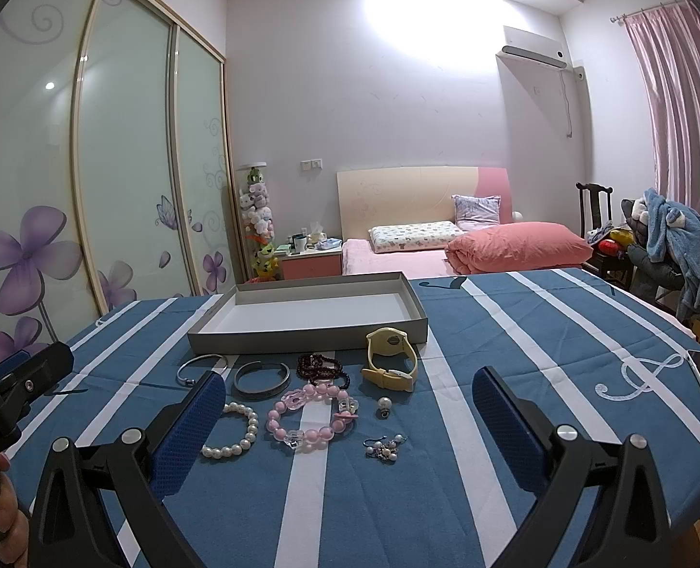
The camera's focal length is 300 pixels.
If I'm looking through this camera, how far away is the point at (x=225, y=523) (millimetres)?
Approx. 146 millimetres

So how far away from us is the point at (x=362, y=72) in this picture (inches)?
Approx. 79.4 inches

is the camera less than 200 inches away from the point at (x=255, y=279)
Yes

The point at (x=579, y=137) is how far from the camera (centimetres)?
Approx. 212.1 centimetres

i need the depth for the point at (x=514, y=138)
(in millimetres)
Approx. 2175 millimetres

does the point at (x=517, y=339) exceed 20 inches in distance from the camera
No

